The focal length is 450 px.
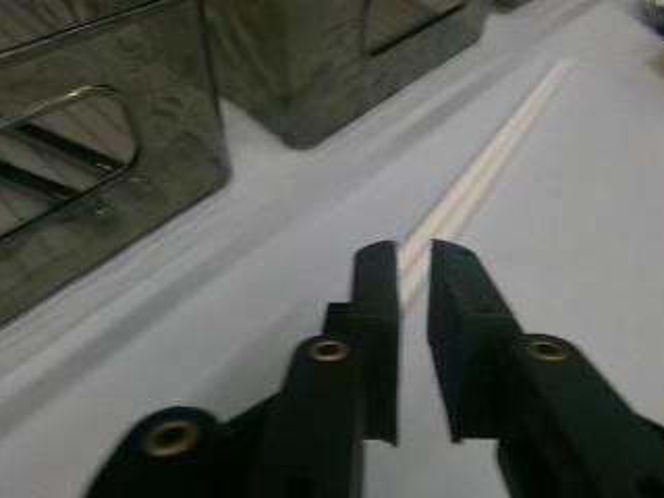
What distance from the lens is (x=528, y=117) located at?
0.224m

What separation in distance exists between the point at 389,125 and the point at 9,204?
156mm

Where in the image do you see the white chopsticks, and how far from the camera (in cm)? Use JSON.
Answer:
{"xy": [496, 156], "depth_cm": 20.7}

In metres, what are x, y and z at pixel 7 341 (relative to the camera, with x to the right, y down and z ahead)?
(-0.101, 0.029, 0.149)

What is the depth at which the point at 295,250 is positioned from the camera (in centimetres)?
17.3

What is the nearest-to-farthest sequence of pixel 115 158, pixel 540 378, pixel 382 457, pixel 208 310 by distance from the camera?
1. pixel 540 378
2. pixel 382 457
3. pixel 208 310
4. pixel 115 158

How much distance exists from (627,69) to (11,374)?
0.330 meters

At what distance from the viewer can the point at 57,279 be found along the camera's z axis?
15.4cm

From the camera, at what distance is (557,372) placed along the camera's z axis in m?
0.062

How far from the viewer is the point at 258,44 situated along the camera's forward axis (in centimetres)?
17.3

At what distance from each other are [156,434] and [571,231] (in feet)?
0.587

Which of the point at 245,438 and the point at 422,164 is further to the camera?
the point at 422,164

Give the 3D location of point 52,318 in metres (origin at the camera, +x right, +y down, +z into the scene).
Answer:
(-0.090, 0.023, 0.154)

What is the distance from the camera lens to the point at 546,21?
0.921 feet

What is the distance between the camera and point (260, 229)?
0.178 m

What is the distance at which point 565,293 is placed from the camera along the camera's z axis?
0.545ft

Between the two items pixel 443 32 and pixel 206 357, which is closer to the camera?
pixel 206 357

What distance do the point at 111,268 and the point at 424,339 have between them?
113 millimetres
